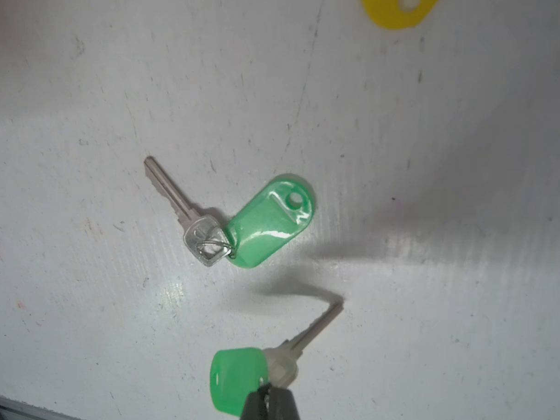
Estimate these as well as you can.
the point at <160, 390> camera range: 0.20 metres
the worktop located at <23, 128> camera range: 0.14 metres
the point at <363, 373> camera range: 0.15 metres
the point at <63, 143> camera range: 0.13 metres
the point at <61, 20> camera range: 0.11 metres
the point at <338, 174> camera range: 0.12 metres
